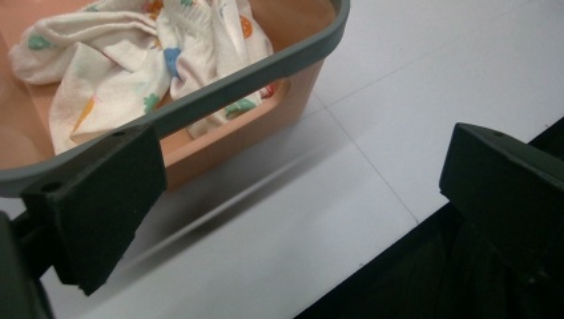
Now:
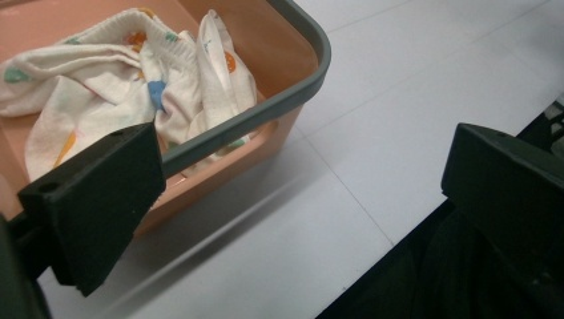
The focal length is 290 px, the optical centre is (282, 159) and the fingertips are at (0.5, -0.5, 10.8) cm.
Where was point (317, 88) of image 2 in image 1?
[335, 42]
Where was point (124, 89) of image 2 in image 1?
[141, 57]
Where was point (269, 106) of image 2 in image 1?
[278, 60]
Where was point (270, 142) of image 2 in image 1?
[284, 107]
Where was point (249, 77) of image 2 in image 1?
[266, 42]
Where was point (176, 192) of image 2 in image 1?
[186, 152]
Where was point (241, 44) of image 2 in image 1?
[260, 10]
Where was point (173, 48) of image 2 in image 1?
[188, 13]
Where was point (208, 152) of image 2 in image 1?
[212, 108]
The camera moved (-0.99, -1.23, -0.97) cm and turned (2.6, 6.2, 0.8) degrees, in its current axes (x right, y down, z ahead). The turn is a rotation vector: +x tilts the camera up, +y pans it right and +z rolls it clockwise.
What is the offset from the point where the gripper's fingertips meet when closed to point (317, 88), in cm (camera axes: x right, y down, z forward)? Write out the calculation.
In image 1: (335, 42)
Lens distortion: small
With the camera's turn undone = (335, 42) rotated by (-2.6, -6.2, -0.8) degrees = (301, 58)
Disparity in y = 58 - 88 = -30 px
Pixels from centre = 58 - 159 = -101 px
Depth = (focal length × move down - pixels from centre × move ahead) / disparity = (290 × (-1.23) - (-101) × (-0.97)) / (-30) = (-356.7 - 97.97) / (-30) = -454.67 / (-30) = 15.2 cm
Right of the camera = (x - centre x) × depth / focal length = (317 - 282) × 15.2 / 290 = 1.8 cm
Down from the camera = (y - centre y) × depth / focal length = (88 - 159) × 15.2 / 290 = -3.7 cm
From the fingertips = (right, down, depth) - fingertips = (1.8, -3.7, 15.2) - (0.5, -0.5, 10.8) = (1.3, -3.2, 4.4) cm
Is that point where the fingertips would close? no
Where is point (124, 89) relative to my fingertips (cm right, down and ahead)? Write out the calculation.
In image 1: (141, 57)
Lens distortion: small
With the camera's turn undone = (141, 57) rotated by (-2.6, -6.2, -0.8) degrees = (101, 68)
Disparity in x = 101 - 124 = -23 px
Pixels from centre = 101 - 282 = -181 px
Depth = (focal length × move right - pixels from centre × move ahead) / disparity = (290 × (-0.99) - (-181) × (-0.97)) / (-23) = (-287.1 - 175.57) / (-23) = -462.67 / (-23) = 20.1 cm
Right of the camera = (x - centre x) × depth / focal length = (124 - 282) × 20.1 / 290 = -11.0 cm
Down from the camera = (y - centre y) × depth / focal length = (89 - 159) × 20.1 / 290 = -4.9 cm
From the fingertips = (right, down, depth) - fingertips = (-11.0, -4.9, 20.1) - (0.5, -0.5, 10.8) = (-11.5, -4.4, 9.3) cm
Is that point where the fingertips would close? no
